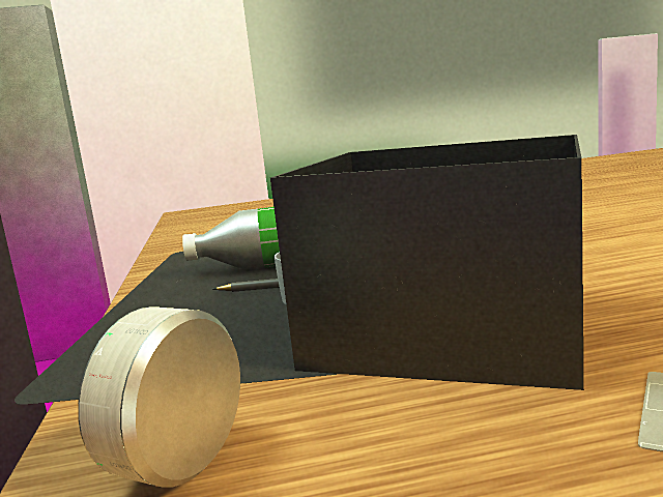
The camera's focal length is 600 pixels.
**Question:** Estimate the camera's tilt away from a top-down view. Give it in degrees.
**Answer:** ~77 degrees

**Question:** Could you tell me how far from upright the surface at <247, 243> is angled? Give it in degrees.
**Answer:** ~5 degrees

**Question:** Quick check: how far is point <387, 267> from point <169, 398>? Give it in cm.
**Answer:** ~15.4 centimetres

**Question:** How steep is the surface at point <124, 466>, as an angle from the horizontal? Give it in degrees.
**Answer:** ~69 degrees

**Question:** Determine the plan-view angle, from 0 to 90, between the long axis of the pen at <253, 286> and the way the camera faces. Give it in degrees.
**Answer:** ~87 degrees

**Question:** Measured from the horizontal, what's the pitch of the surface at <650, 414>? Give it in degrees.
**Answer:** ~0 degrees

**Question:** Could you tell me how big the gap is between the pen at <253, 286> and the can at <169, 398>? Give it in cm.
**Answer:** ~26.5 centimetres

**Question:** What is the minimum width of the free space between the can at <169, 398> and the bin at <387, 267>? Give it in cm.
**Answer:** ~7.5 centimetres

